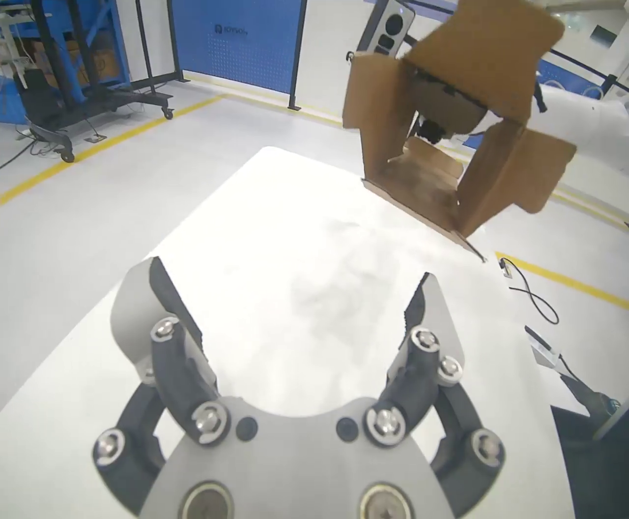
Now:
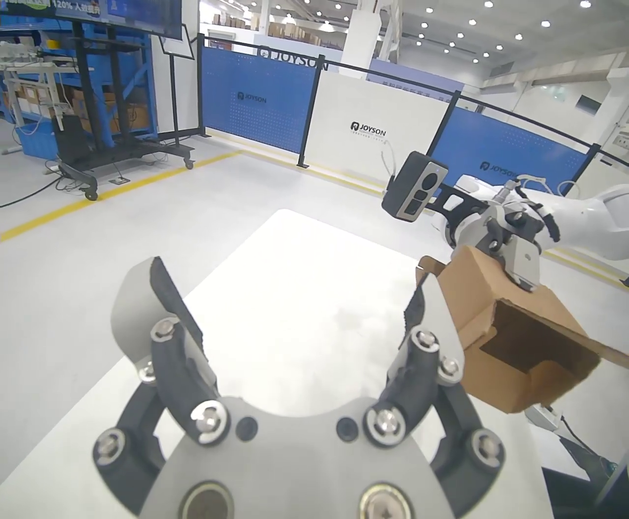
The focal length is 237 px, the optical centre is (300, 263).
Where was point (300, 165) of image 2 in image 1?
[291, 107]
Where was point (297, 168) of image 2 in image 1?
[288, 111]
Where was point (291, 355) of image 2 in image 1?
[277, 298]
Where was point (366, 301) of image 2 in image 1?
[362, 240]
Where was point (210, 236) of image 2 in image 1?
[198, 191]
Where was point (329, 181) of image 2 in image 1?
[324, 124]
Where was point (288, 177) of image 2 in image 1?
[279, 121]
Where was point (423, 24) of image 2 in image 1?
out of view
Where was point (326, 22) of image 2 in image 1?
out of view
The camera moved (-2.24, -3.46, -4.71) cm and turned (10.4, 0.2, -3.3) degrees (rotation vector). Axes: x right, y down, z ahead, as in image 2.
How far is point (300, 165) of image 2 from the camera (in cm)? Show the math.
In image 1: (291, 107)
Lens distortion: small
Corrected for the turn = (291, 107) rotated by (-10.4, -0.2, 3.3) degrees = (298, 162)
Shift in y = 162 − 165 = -3 px, too small to triangulate
Depth by eye ≈ 307.3 cm
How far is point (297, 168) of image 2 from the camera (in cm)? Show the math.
In image 1: (288, 111)
Lens distortion: small
Corrected for the turn = (288, 111) rotated by (-10.4, -0.2, 3.3) degrees = (295, 165)
Shift in y = 165 − 168 = -3 px, too small to triangulate
Depth by eye ≈ 299.9 cm
